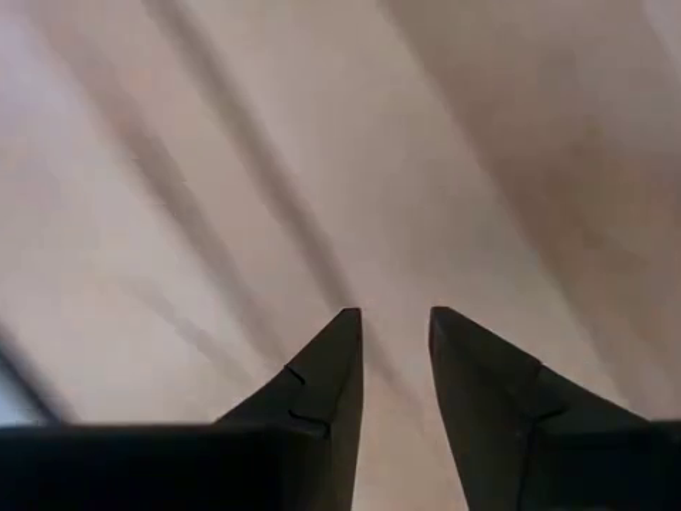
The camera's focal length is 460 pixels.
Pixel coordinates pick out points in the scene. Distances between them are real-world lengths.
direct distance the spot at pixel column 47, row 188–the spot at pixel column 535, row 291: 155 millimeters.
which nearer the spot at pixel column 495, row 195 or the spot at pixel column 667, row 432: The spot at pixel column 667, row 432.
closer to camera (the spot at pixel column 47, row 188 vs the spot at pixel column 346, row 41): The spot at pixel column 346, row 41.
